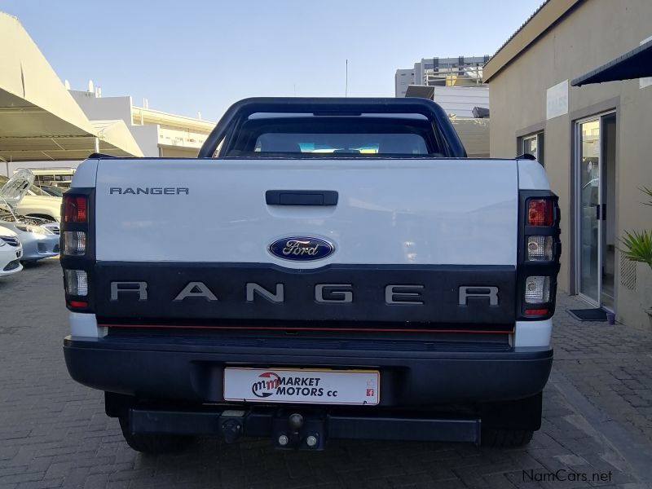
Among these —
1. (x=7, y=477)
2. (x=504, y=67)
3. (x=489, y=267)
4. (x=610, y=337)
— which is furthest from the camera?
(x=504, y=67)

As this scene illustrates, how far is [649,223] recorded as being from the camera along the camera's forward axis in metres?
6.36

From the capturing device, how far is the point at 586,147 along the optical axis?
26.6 ft

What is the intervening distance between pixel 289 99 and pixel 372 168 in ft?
6.43

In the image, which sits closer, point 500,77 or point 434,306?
point 434,306

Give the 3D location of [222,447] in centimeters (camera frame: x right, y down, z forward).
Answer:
(-62, 122, 389)

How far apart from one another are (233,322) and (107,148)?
2072cm

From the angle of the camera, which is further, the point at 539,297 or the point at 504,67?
the point at 504,67

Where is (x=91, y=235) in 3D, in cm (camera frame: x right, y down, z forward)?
(-102, -4, 282)

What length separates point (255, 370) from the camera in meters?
2.80

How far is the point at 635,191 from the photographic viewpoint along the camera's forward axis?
6602 millimetres

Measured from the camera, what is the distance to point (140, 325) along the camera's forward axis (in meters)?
2.86

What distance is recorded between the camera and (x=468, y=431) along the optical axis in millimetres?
2746

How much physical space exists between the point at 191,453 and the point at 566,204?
21.0ft

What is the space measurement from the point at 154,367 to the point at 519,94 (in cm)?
923

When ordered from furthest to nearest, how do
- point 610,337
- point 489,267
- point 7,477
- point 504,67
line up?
1. point 504,67
2. point 610,337
3. point 7,477
4. point 489,267

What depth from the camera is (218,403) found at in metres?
2.86

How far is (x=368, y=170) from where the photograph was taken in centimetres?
276

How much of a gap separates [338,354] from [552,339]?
420 centimetres

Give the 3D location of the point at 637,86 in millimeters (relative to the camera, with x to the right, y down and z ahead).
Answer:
(3091, -1564, 6441)

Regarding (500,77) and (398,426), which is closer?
(398,426)

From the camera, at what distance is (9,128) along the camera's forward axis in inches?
644

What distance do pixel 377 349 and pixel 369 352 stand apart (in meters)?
0.04
